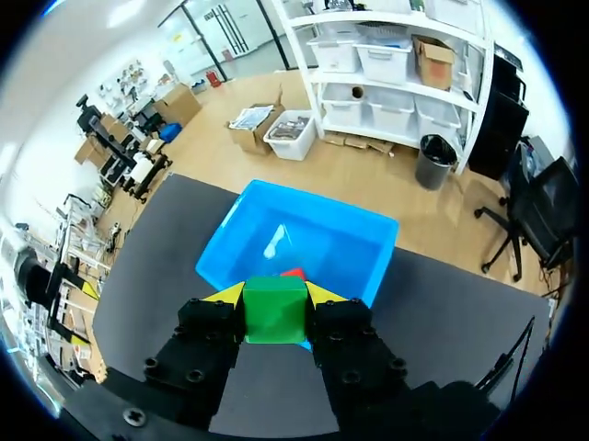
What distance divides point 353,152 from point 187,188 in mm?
1170

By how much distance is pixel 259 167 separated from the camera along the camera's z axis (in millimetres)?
1469

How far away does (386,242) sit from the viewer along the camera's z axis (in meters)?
0.190

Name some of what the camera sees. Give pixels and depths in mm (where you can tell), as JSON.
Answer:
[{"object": "box", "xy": [304, 242], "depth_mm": 295}, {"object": "red cube", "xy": [294, 272]}, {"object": "green cube", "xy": [275, 310], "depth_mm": 95}]

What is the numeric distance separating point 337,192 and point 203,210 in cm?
91.4

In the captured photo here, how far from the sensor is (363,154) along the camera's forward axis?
1.238 metres

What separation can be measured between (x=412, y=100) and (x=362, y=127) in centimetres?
42.4

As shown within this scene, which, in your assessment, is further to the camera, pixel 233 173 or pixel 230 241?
pixel 233 173

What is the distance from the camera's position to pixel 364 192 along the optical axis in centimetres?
109.7

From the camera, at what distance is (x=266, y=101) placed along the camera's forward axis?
201.0 cm

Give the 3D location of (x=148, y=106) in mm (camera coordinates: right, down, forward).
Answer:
(-2674, -2161, 2712)

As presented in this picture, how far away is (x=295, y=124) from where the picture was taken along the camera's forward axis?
4.677 ft

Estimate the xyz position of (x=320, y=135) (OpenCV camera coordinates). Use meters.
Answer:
(0.290, -0.622, 1.420)

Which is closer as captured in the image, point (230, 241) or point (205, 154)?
point (230, 241)

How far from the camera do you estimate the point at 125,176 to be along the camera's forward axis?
227.7cm

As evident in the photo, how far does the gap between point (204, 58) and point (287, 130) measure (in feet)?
10.634

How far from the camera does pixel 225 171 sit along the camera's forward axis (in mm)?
1575

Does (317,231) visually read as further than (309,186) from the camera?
No
